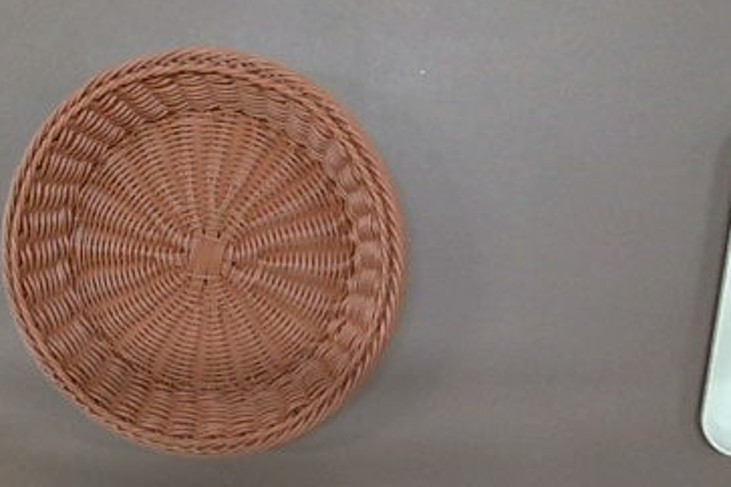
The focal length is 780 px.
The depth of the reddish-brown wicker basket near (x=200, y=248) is 24 inches.
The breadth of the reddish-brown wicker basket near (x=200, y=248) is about 11 inches.
